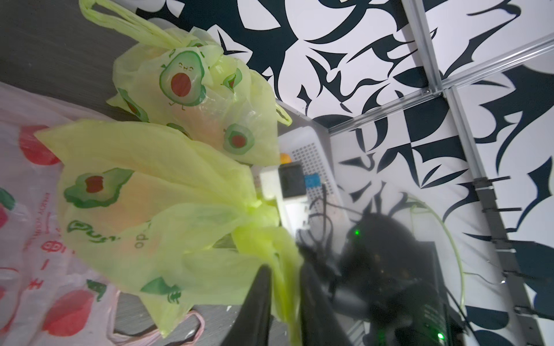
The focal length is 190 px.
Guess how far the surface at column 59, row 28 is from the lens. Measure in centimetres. 28.9 cm.
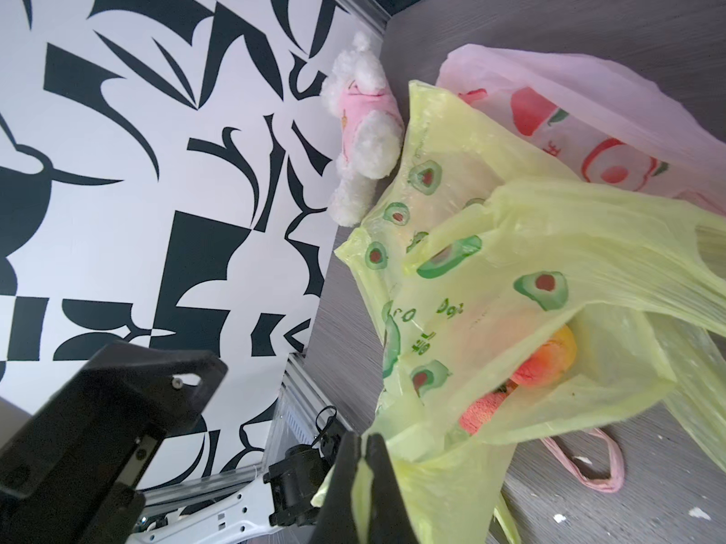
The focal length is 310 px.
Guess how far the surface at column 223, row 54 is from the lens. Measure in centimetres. 53.5 cm.
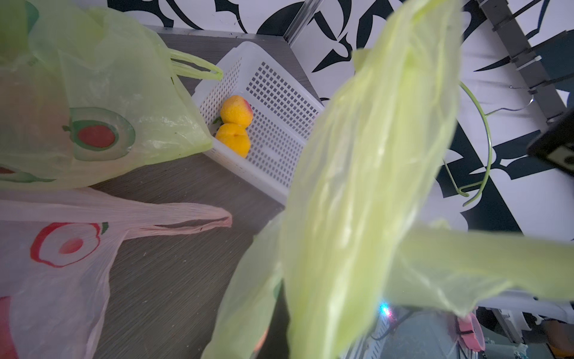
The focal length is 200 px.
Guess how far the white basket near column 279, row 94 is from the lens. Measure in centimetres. 48.7 cm.
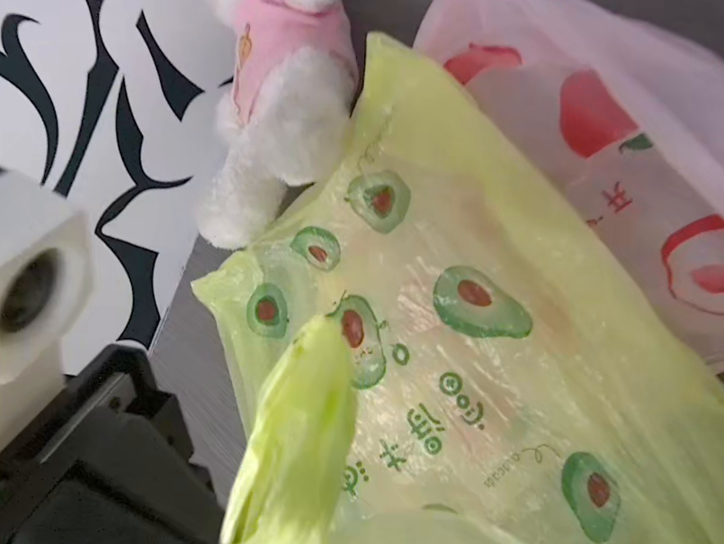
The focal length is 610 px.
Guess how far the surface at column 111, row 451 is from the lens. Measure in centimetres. 15.2 cm.
